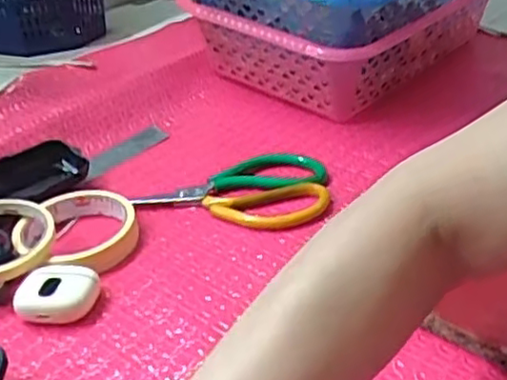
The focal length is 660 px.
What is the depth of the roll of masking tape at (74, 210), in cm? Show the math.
Opposite edges: (16, 224), (136, 246)
True span ≈ 9.5 cm
Span in pixels = √((136 − 16)² + (246 − 224)²) = 122 px
Depth = focal length × true span ÷ span in pixels = 660 × 9.5 ÷ 122 = 51.4 cm
